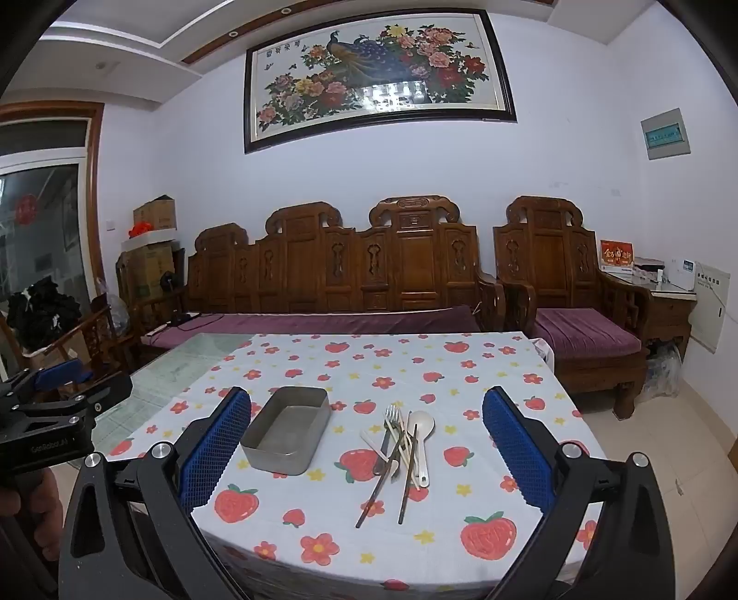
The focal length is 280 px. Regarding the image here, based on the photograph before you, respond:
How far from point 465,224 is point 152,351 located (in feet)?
6.75

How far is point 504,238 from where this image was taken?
1457mm

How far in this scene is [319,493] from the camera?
38.0cm

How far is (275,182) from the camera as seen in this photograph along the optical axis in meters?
1.70

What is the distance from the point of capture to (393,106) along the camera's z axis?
1.41 metres

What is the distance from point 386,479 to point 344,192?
159.6cm

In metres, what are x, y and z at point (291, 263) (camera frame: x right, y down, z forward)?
(-0.484, -0.303, 1.750)

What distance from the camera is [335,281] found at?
168.8cm

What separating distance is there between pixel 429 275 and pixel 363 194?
2.071 ft

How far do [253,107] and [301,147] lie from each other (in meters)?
0.58

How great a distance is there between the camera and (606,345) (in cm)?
86.5

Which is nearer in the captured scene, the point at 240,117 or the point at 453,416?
the point at 453,416

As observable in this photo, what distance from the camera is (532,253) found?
1416mm

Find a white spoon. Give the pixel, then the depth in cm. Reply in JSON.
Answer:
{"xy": [421, 431], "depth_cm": 49.2}

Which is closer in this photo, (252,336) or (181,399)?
(181,399)

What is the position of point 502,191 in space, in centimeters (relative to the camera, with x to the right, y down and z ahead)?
(79.1, -69.9, 142.5)

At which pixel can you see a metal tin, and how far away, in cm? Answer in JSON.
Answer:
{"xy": [288, 436], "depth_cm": 51.9}

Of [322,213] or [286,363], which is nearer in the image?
[286,363]

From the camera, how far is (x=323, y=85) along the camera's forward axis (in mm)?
1426

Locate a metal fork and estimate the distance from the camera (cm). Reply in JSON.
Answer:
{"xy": [389, 427], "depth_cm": 52.1}
